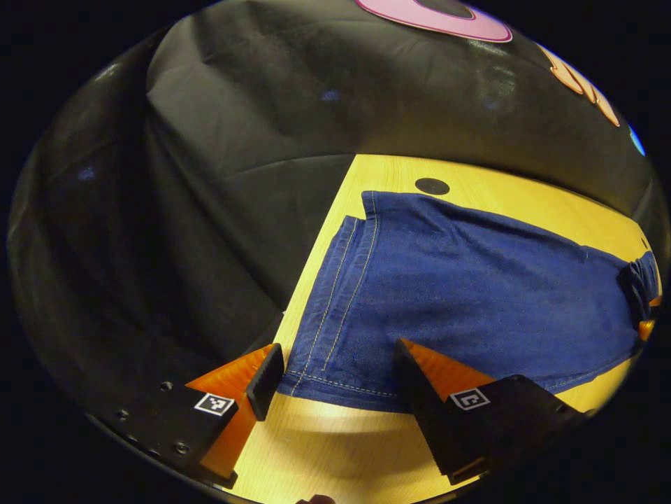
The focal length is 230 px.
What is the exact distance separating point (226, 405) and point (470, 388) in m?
0.10

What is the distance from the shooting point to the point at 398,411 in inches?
4.14

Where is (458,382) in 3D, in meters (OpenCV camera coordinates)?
(0.055, 0.065, 0.072)

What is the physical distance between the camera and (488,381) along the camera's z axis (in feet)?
0.21

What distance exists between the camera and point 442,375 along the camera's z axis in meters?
0.08

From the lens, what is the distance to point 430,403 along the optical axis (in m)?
0.07

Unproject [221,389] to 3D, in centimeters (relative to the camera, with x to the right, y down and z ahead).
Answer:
(-5.1, 6.9, 7.2)

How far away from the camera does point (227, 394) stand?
0.07 meters

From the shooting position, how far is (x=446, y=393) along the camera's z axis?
0.215 feet

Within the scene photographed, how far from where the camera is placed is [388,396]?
4.48 inches

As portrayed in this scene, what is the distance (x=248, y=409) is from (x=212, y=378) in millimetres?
27

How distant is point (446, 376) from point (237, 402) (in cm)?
9.2

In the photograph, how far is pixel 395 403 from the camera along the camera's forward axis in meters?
0.11

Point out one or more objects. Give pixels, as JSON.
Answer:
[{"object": "jeans", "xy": [469, 294]}]
